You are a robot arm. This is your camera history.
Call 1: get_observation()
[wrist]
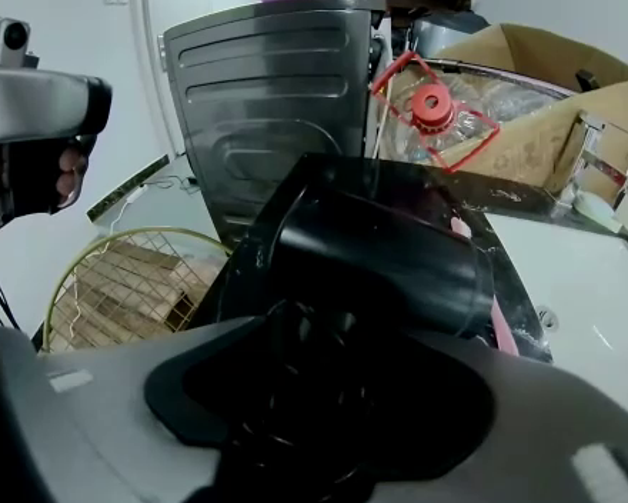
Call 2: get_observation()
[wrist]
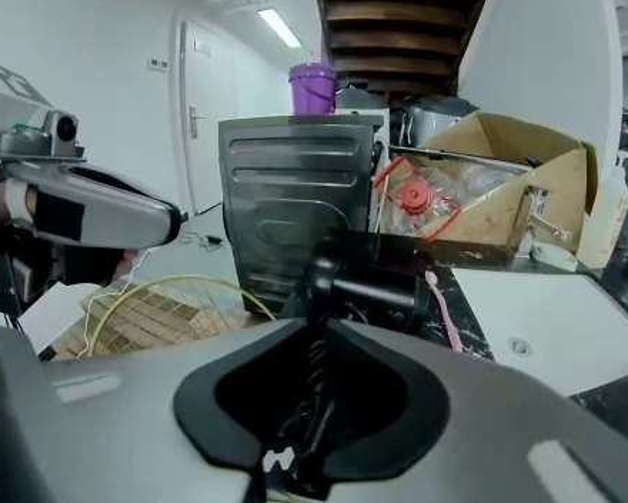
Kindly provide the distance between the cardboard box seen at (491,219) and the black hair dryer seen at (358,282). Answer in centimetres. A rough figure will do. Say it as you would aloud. Forty-four centimetres.
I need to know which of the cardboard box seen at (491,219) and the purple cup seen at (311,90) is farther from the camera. The purple cup.
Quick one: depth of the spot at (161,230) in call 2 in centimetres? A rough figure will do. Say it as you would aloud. Ten centimetres.
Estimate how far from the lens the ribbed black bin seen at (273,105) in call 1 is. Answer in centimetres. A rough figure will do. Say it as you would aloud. Forty-two centimetres.
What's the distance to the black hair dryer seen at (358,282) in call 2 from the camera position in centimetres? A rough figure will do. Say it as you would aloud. Twenty-five centimetres.
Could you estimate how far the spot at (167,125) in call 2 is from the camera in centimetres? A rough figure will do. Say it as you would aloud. One hundred sixty-one centimetres.
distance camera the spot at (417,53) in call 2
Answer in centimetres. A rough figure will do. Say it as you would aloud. One hundred thirty-nine centimetres.
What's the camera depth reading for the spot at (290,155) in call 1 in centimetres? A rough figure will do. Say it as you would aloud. Fifty-one centimetres.
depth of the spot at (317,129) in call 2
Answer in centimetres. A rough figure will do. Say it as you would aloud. Fifty-five centimetres.
